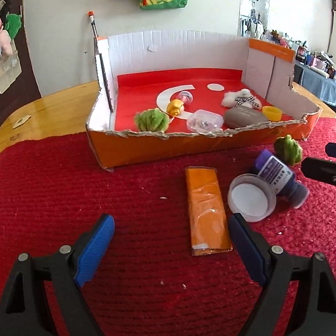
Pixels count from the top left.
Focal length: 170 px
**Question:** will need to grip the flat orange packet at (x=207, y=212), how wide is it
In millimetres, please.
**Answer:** 27

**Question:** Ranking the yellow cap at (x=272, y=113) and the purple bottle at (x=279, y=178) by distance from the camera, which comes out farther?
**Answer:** yellow cap

